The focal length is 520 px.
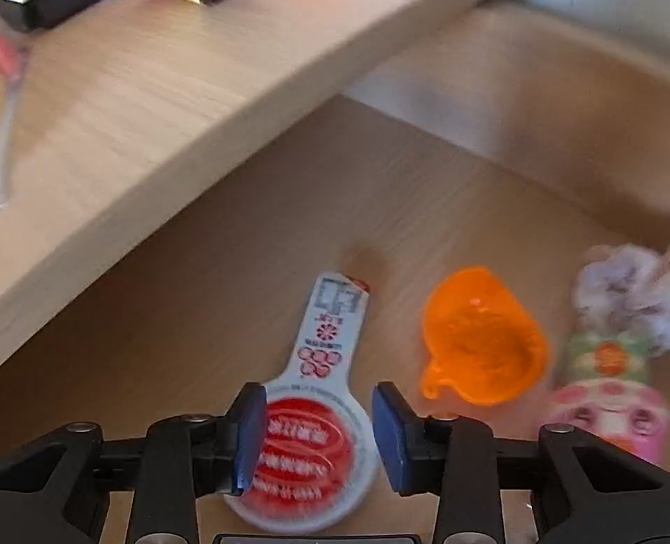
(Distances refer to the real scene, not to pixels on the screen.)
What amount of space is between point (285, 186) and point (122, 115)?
14.5 centimetres

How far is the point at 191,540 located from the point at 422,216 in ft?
0.746

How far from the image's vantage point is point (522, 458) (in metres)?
0.088

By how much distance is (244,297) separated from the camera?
25.1cm

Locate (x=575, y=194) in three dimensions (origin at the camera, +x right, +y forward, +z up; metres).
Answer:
(0.132, 0.266, 0.042)

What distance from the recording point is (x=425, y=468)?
0.096 m

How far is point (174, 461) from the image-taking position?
0.081m

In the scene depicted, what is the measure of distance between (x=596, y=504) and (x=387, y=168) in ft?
0.802

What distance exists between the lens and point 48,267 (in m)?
0.116

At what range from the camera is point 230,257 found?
0.873 feet

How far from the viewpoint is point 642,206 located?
243mm

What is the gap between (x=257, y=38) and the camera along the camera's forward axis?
0.550 ft

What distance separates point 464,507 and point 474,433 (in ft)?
0.082

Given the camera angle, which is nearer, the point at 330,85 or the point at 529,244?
the point at 330,85

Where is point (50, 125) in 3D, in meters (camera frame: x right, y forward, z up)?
(-0.095, 0.153, 0.049)

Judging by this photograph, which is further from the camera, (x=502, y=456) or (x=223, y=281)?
(x=223, y=281)

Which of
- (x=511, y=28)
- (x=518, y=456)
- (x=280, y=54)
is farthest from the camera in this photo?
(x=511, y=28)
